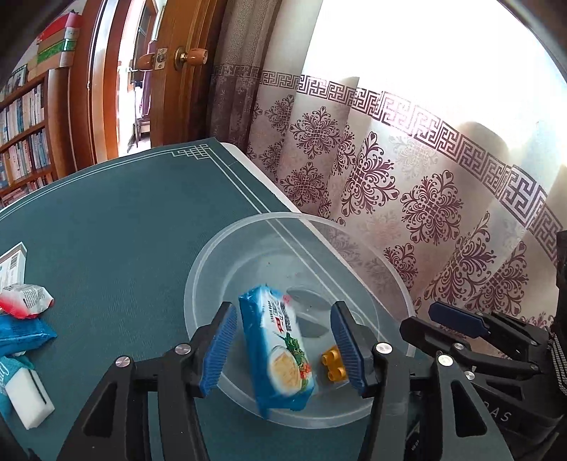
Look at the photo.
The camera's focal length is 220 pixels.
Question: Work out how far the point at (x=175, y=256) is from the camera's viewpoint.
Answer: Roughly 220 millimetres.

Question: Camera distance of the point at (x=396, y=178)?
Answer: Roughly 283 millimetres.

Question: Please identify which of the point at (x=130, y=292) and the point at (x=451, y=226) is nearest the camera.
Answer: The point at (x=130, y=292).

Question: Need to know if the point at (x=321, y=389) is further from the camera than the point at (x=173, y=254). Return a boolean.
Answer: False

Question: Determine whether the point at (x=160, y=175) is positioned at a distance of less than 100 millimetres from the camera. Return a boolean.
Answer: False

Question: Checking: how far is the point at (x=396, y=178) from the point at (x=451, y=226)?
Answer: Roughly 128 millimetres.

